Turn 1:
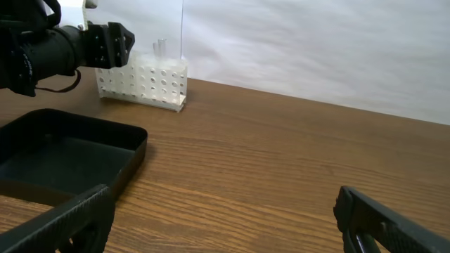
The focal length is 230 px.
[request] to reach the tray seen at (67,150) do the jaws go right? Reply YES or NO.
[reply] NO
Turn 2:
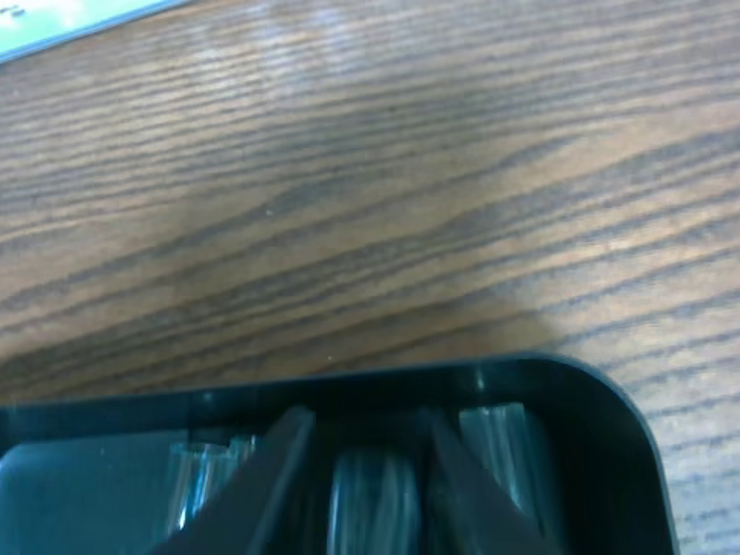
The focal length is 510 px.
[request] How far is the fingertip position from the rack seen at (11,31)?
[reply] Roughly 196 millimetres.
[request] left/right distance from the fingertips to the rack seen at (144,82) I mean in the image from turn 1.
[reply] 168 millimetres to the left to line up with the rack seen at (144,82).
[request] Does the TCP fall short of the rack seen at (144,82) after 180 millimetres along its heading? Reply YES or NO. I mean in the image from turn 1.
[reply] YES
